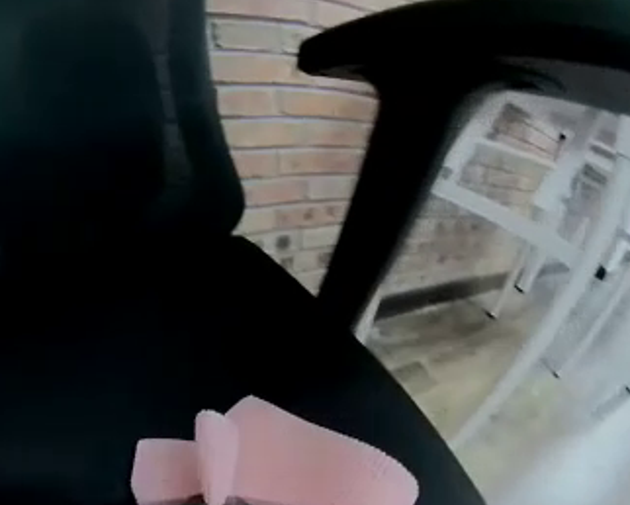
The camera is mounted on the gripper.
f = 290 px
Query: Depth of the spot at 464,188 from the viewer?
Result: 55.4 cm.
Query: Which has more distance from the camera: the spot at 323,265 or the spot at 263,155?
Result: The spot at 323,265.
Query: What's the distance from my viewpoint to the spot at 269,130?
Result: 60.5 cm.
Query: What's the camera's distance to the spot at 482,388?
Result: 88.4 cm.
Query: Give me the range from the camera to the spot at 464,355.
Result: 99.9 cm.
